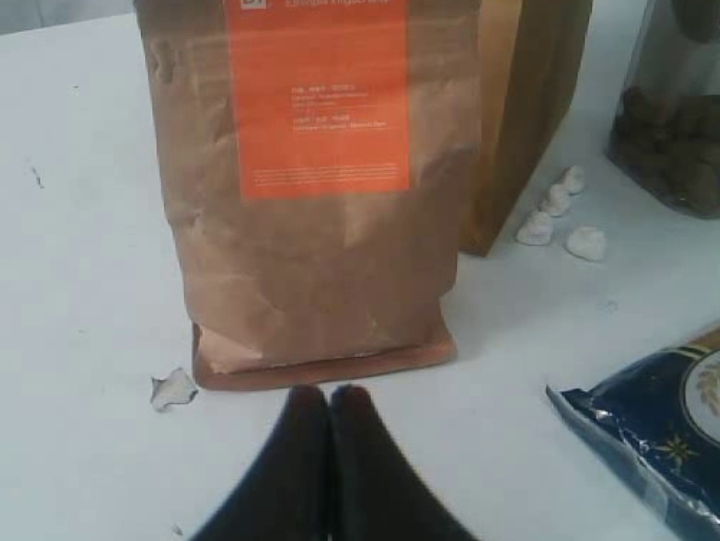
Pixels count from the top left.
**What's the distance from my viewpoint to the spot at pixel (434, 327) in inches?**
13.4 inches

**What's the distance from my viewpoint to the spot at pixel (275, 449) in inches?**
3.7 inches

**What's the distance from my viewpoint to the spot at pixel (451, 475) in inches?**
11.6 inches

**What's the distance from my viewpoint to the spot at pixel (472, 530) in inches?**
10.9 inches

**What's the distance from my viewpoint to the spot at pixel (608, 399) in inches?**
12.1 inches

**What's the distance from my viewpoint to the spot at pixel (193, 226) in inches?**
10.6 inches

